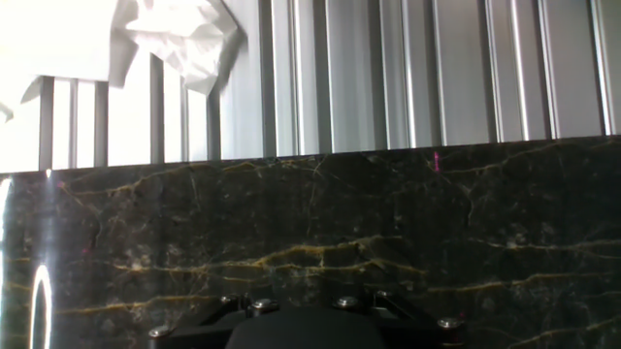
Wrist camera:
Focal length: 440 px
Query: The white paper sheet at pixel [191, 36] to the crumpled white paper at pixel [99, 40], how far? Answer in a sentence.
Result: Between the white paper sheet at pixel [191, 36] and the crumpled white paper at pixel [99, 40], the distance is 6.5 cm.
